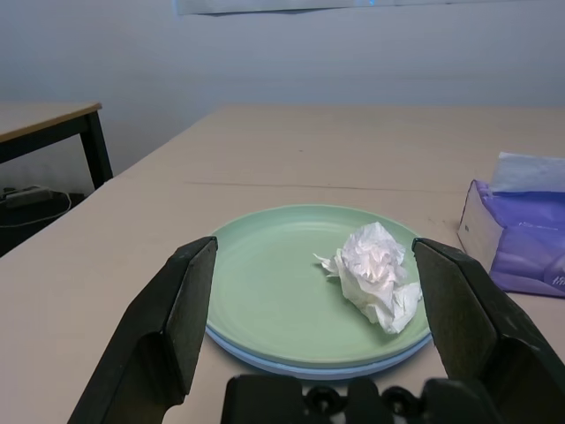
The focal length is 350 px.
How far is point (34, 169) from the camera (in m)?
1.867
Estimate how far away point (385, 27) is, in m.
1.217
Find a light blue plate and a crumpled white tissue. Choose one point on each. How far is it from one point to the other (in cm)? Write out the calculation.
Light blue plate: pixel (274, 366), depth ≈ 19.3 cm
Crumpled white tissue: pixel (376, 275), depth ≈ 21.4 cm
Gap in the image plane ≈ 7.8 cm
Depth gap = 21.4 - 19.3 = 2.1 cm
Straight-line distance = √(gap in the image plane² + depth gap²) = √(7.8² + 2.1²) = 8.1 cm
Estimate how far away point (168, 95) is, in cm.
145.3
